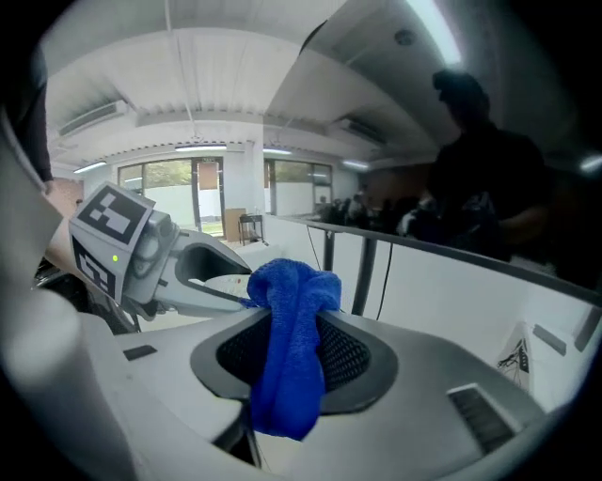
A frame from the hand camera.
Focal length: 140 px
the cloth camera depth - 0.085 m.
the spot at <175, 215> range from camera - 3.477 m.
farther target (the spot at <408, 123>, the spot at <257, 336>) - The spot at <408, 123>.
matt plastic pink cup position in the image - Can't see any matt plastic pink cup.
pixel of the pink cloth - Not in this picture.
